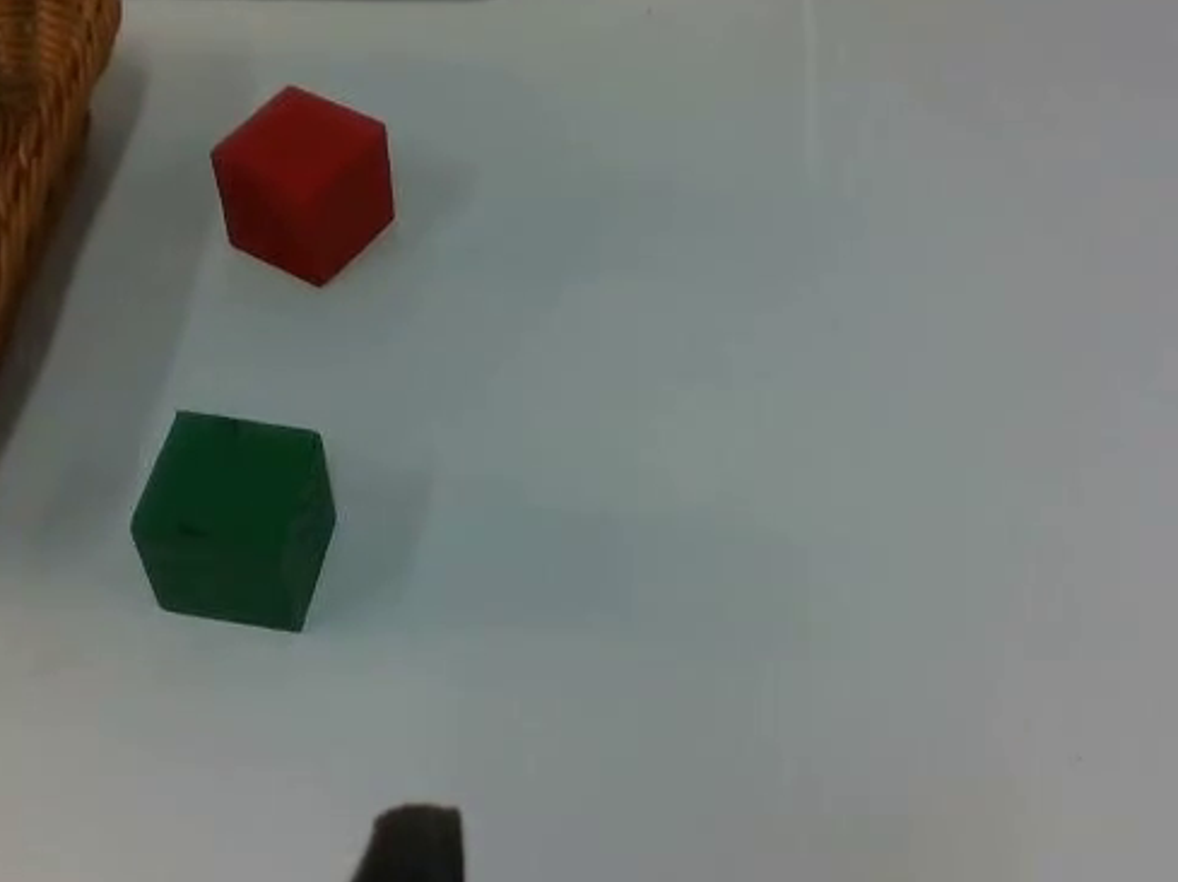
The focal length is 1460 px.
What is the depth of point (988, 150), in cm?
61.3
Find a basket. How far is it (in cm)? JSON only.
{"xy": [39, 227], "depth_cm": 56.2}
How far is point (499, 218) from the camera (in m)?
0.604
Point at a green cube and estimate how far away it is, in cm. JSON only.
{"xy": [234, 516], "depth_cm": 45.4}
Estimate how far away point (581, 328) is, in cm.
56.2
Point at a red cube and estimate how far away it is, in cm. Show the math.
Location: (304, 179)
Endpoints: (219, 142), (389, 223)
Size in the image = √((389 - 219)² + (223 - 142)²) = 188 px
Physical size ≈ 7.5 cm
Distance = focal length × physical size / size in the image = 1460 × 7.5 / 188 = 58.2 cm
